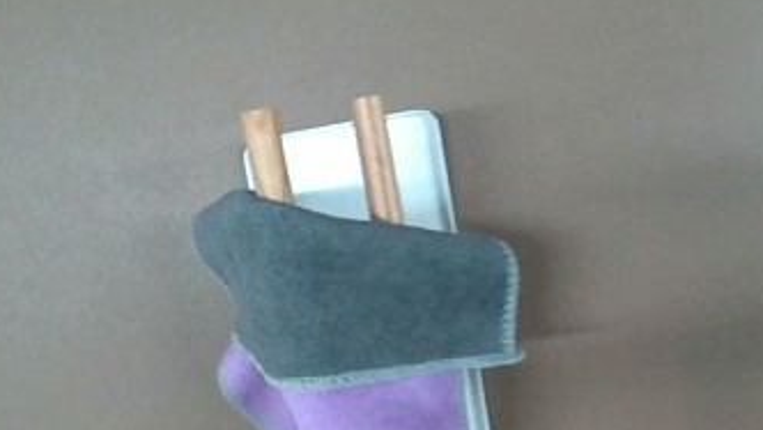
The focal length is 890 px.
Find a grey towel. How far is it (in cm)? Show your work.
Pixel: (343, 304)
Opposite edges: (224, 281), (513, 336)
Apparent size = √((513 − 224)² + (336 − 281)²) = 294 px
Physical size ≈ 13.2 cm
Distance = focal length × physical size ÷ apparent size = 890 × 13.2 ÷ 294 = 40.0 cm
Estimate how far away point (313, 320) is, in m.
0.365
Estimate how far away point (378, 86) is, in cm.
48.0
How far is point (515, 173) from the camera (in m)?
0.486
